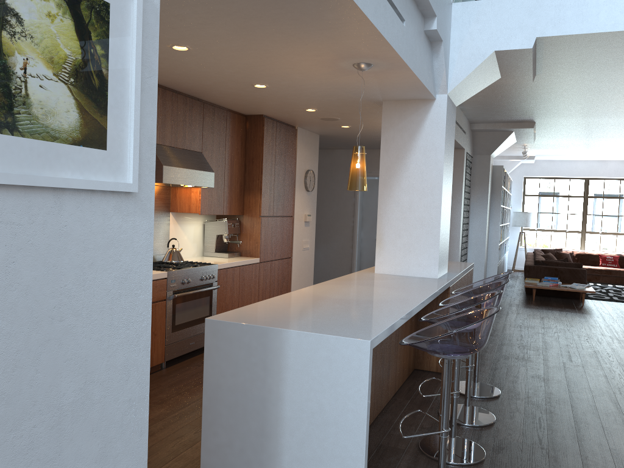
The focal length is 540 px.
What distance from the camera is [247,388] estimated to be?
275cm

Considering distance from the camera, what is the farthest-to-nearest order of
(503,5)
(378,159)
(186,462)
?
1. (378,159)
2. (503,5)
3. (186,462)

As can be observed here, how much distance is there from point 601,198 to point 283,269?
11.0 m

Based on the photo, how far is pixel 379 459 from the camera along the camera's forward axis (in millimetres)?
3187

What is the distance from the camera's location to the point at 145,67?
4.31 ft

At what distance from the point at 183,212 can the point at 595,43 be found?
4.26 meters

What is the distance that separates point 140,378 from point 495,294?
8.14 feet

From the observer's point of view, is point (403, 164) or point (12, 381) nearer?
point (12, 381)

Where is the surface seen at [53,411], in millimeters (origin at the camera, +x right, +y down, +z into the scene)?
(-533, 365, 1113)

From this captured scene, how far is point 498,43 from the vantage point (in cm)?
472

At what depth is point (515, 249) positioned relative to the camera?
14.7m

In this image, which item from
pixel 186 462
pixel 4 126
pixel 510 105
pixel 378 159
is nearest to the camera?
pixel 4 126

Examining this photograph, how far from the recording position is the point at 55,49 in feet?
3.47

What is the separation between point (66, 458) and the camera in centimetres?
115

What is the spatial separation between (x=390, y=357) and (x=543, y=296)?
6963mm

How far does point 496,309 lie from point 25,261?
218 centimetres

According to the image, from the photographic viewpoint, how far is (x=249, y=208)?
20.5ft

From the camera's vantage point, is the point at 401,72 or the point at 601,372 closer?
the point at 401,72

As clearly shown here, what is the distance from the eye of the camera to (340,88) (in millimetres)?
4668

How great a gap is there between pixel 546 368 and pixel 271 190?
3.50 m

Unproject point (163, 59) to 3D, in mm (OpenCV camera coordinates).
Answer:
(-1084, -1276, 3949)

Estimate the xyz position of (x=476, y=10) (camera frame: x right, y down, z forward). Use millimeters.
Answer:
(1452, -1980, 4777)

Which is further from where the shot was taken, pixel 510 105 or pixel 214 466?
pixel 510 105
